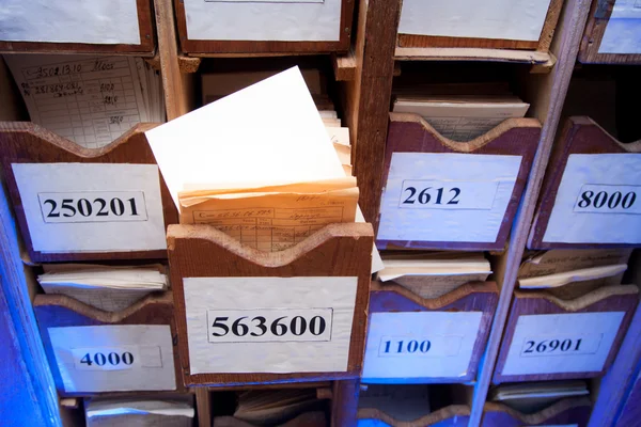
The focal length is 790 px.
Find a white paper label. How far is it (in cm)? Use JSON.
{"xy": [268, 322], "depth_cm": 66.6}
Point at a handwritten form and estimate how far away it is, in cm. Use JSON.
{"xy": [88, 95], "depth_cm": 75.0}
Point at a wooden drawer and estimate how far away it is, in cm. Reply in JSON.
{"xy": [270, 306], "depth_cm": 65.4}
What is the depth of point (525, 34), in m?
0.703
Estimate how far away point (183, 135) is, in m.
0.642
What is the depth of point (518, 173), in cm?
74.5
